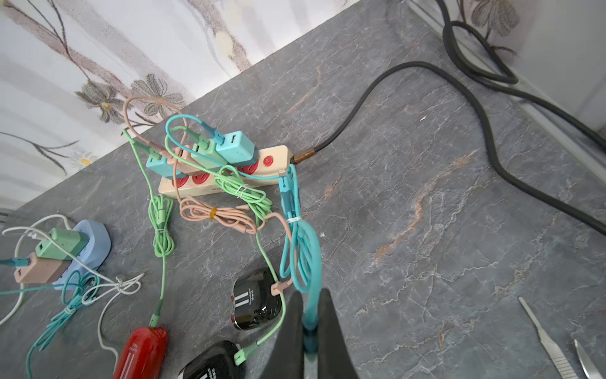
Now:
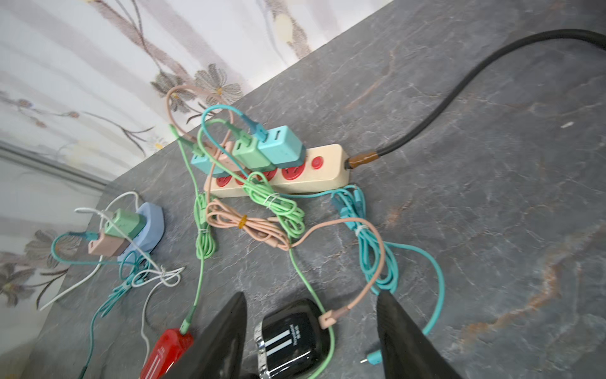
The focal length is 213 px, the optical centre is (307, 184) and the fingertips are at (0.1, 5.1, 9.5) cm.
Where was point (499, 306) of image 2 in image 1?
[395, 232]
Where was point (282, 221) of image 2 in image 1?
[253, 207]
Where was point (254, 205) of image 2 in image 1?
[213, 203]
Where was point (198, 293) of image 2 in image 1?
[163, 289]
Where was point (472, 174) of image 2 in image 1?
[376, 154]
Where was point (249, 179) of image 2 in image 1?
[220, 173]
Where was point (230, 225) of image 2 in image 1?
[202, 217]
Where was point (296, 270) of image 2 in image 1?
[259, 246]
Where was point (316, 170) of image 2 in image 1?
[267, 167]
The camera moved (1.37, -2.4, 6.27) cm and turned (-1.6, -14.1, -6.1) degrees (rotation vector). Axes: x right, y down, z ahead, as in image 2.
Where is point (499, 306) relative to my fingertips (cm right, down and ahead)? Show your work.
Match in image 1: (395, 232)
Lens distortion: small
Without the rotation = (395, 232) rotated by (1.6, 14.1, 6.1) degrees = (457, 246)
Parallax in y = 246 - 306 = -60 px
Pixels from centre = 246 - 184 = 62 px
Depth = (focal length * move down - pixels from centre * move ahead) / parallax = (213 * (-2.4) - 62 * 6.27) / (-60) = (-511.2 - 388.74) / (-60) = -899.94 / (-60) = 15.0 cm
Right of the camera: about 13.5 cm
Down from the camera: about 8.1 cm
From the fingertips = (right, down, depth) - fingertips = (13.5, 8.1, 15.0) - (0.1, 5.1, 9.5) = (13.4, 3.0, 5.5) cm
If I closed now, would that point be between the fingertips? no
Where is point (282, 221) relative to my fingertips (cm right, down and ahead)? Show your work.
Match in image 1: (253, 207)
Lens distortion: small
Without the rotation = (253, 207) rotated by (1.6, 14.1, 6.1) degrees = (305, 197)
Parallax in y = 197 - 221 = -24 px
Pixels from centre = 197 - 184 = 13 px
Depth = (focal length * move down - pixels from centre * move ahead) / parallax = (213 * (-2.4) - 13 * 6.27) / (-24) = (-511.2 - 81.51) / (-24) = -592.71 / (-24) = 24.7 cm
Right of the camera: about -2.9 cm
Down from the camera: about 4.1 cm
From the fingertips = (right, down, depth) - fingertips = (-2.9, 4.1, 24.7) - (0.1, 5.1, 9.5) = (-3.0, -1.0, 15.2) cm
If I closed now, would that point be between the fingertips? no
